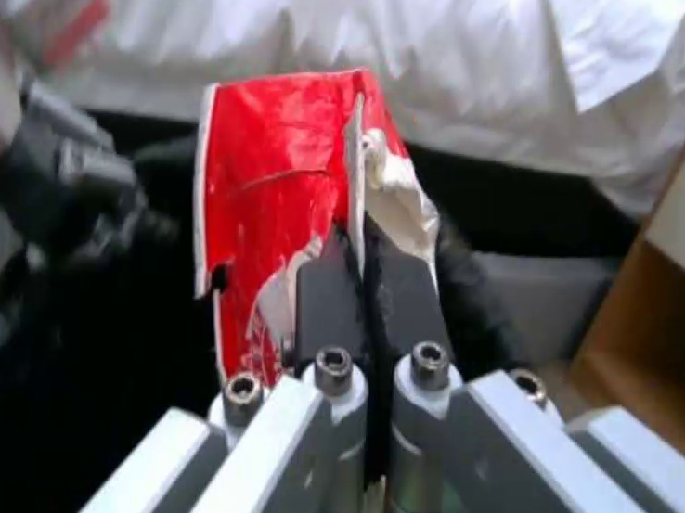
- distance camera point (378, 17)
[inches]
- 23.3 in
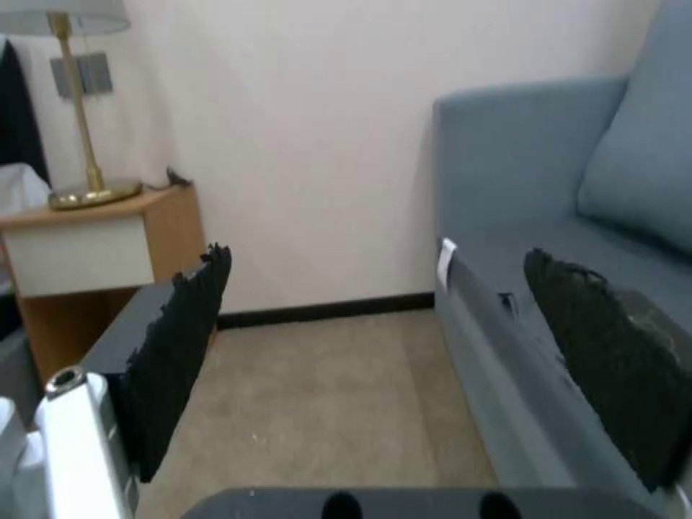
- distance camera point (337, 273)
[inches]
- 51.0 in
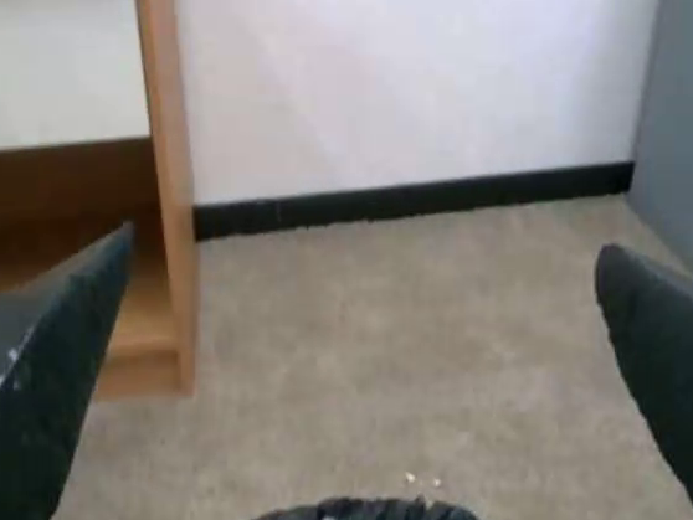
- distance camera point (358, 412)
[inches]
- 30.7 in
